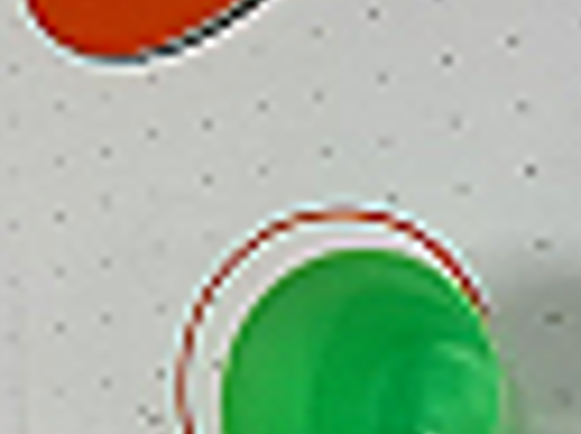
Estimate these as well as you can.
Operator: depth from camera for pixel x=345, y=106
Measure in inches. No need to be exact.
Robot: 13 in
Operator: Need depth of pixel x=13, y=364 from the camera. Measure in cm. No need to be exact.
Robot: 37 cm
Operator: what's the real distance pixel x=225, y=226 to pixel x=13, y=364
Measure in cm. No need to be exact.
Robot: 12 cm
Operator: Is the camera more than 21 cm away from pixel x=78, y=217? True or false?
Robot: true
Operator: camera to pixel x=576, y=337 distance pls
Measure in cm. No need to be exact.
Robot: 26 cm
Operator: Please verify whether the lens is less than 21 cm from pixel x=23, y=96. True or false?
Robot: false
